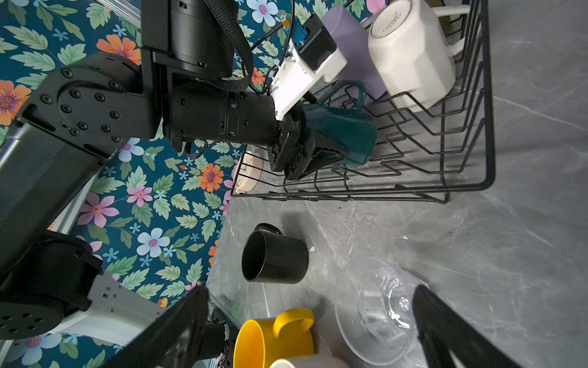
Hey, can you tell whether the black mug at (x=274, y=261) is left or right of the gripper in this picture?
Left.
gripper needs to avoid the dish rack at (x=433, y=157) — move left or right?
Left.
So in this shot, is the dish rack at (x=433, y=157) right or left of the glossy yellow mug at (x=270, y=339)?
Right.
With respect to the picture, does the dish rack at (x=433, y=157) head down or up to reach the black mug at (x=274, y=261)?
Down.
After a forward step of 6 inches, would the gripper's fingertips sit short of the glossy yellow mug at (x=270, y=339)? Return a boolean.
False
